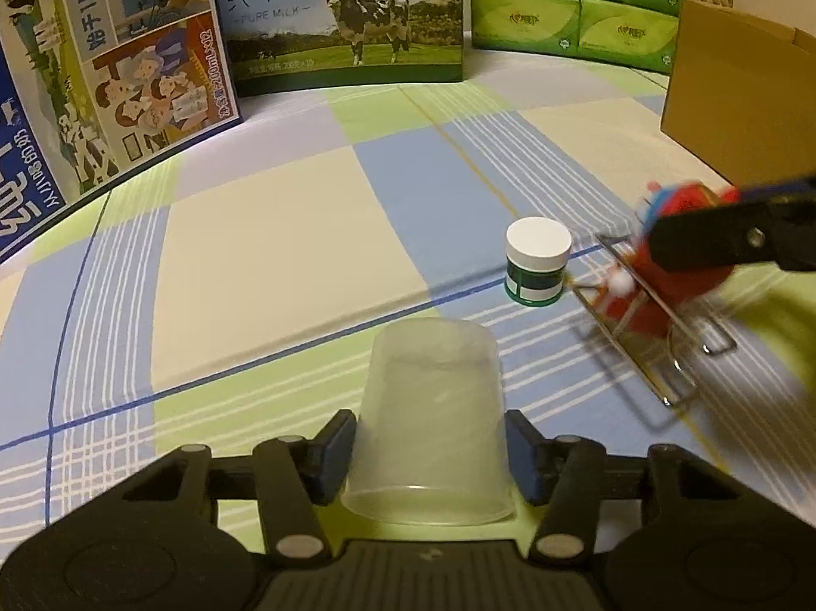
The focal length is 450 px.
### Before grasping, the arm should get the white-lidded jar into the image centre. Should the camera yaw right or left?
Options: right | left
right

### Suppose you trimmed away the left half of the picture. Would most of the white-lidded jar remain?
Options: yes | no
yes

